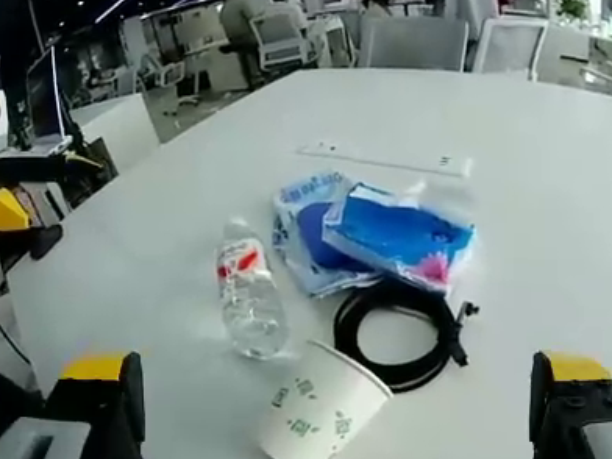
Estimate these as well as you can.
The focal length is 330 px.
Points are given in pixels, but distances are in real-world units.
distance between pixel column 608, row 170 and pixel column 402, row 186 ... 37.8 cm
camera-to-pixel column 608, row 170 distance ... 37.5 cm
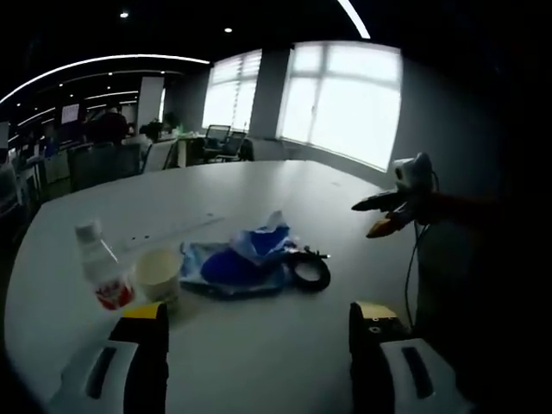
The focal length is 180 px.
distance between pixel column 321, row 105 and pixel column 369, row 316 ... 277.4 cm
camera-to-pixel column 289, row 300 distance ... 29.9 cm
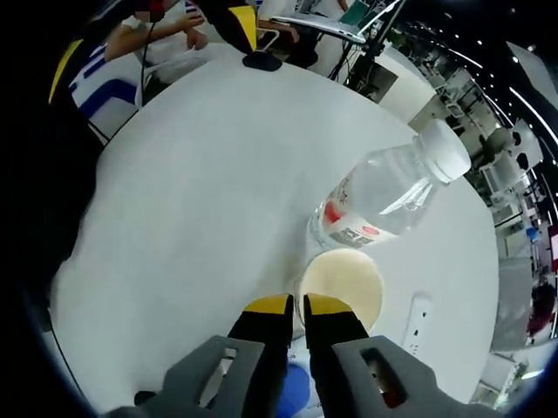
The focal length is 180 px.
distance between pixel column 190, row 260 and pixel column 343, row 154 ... 27.5 cm
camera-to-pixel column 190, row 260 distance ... 17.5 cm
